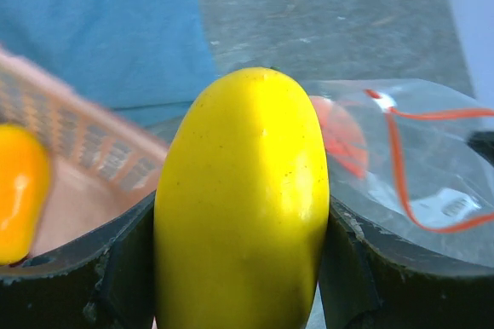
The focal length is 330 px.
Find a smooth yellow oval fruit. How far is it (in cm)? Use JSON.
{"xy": [243, 210], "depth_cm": 9.0}
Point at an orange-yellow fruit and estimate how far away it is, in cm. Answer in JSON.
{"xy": [4, 190], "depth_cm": 27.7}
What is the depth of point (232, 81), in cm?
10.8
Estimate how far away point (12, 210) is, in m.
0.28
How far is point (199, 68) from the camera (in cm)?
44.1
